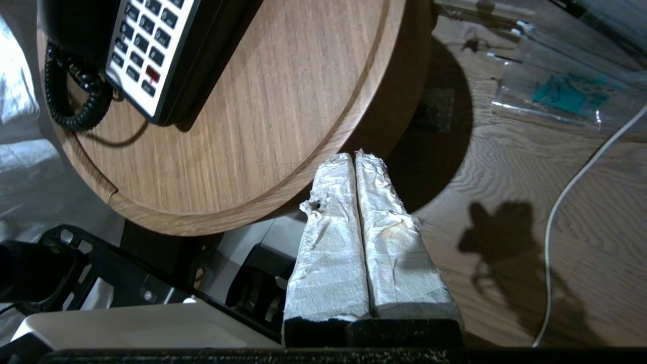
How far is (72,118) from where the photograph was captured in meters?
0.332

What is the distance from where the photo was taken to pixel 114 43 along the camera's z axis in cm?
26.9

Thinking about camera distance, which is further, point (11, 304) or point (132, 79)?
point (11, 304)

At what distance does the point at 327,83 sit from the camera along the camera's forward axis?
0.236 m

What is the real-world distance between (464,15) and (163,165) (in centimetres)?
71.7

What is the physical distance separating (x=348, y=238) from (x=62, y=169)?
65.3cm

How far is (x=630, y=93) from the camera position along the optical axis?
0.500 m

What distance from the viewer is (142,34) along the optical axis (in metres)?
0.251

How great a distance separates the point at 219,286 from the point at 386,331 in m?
0.702

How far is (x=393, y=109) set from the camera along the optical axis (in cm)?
26.5

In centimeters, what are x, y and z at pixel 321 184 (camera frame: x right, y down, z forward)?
(-0.2, 0.0, 10.1)

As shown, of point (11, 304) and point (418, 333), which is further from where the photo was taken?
point (11, 304)

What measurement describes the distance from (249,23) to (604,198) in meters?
0.755

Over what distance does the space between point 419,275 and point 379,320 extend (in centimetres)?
1.7

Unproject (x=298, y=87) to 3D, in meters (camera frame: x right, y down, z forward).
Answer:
(-0.021, -0.073, 0.245)

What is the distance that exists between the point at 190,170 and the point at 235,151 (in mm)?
54

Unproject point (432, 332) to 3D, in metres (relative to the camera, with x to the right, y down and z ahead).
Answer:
(0.021, 0.030, 0.065)

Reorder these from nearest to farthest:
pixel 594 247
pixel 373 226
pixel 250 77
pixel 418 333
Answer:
pixel 418 333
pixel 373 226
pixel 250 77
pixel 594 247

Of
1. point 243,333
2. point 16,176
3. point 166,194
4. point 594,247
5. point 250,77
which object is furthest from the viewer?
point 594,247

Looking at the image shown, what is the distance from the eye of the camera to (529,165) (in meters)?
0.701

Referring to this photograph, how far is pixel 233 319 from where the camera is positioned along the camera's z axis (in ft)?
1.444

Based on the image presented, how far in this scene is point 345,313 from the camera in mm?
68

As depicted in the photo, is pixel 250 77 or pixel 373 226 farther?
pixel 250 77
